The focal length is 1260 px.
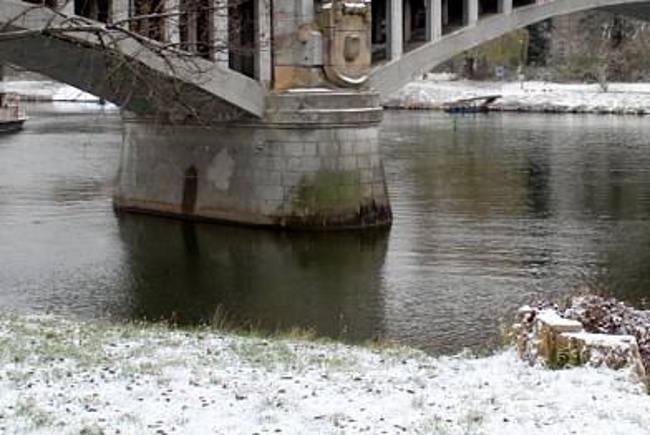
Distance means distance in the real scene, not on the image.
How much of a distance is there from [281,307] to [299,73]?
7803 mm

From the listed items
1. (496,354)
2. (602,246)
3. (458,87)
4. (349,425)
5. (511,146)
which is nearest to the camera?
(349,425)

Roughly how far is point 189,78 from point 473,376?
14637mm

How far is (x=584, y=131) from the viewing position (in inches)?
2169

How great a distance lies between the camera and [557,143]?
4896cm

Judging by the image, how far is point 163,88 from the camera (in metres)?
25.2

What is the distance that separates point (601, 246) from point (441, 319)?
8.06 m

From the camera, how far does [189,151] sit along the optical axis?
28.0 metres

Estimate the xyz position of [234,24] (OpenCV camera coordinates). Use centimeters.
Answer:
(-190, -405, 2626)

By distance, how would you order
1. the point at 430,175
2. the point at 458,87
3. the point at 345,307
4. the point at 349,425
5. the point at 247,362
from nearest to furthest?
1. the point at 349,425
2. the point at 247,362
3. the point at 345,307
4. the point at 430,175
5. the point at 458,87

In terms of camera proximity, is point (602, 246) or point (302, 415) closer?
point (302, 415)

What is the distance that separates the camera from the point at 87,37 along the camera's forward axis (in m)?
22.2

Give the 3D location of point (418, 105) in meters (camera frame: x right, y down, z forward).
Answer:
(5.34, -6.38, 71.40)

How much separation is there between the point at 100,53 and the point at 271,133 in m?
4.44

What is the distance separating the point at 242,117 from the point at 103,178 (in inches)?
457

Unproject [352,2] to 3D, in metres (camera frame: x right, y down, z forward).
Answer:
(0.56, -4.38, 25.47)

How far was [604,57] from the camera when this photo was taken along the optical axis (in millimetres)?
75463

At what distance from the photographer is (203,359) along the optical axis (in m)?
9.74

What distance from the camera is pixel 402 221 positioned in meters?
28.0

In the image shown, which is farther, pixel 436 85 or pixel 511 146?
pixel 436 85

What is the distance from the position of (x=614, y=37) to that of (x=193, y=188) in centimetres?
5574

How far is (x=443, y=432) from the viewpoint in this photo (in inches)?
306
